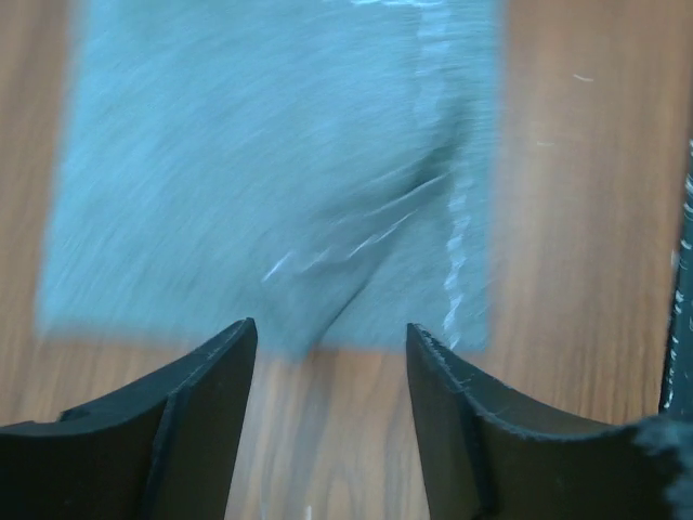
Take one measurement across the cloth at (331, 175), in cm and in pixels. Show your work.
Actual size ≈ 26.2 cm
Opposite edges: (58, 164), (488, 182)
Size in pixels = sqrt((488 - 58)^2 + (182 - 164)^2) = 430 px
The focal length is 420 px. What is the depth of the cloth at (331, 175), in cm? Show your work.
Depth = focal length * actual size / size in pixels = 420 * 26.2 / 430 = 25.6 cm
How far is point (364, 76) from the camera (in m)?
0.26
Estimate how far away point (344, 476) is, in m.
0.24
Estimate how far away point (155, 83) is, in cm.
25.8
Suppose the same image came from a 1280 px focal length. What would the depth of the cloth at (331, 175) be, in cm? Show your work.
Depth = focal length * actual size / size in pixels = 1280 * 26.2 / 430 = 78.0 cm
